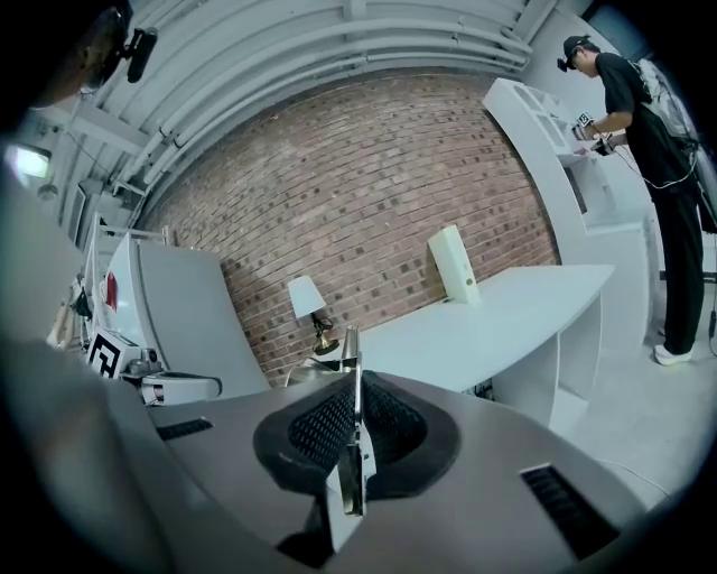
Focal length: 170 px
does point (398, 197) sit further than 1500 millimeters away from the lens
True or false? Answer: False.
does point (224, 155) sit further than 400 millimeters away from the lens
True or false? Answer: True.
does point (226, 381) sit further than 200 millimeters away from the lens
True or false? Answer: True.
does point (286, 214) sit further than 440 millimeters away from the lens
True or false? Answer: True.
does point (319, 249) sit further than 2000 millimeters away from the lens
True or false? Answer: False.
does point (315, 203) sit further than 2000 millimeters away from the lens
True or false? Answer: False.
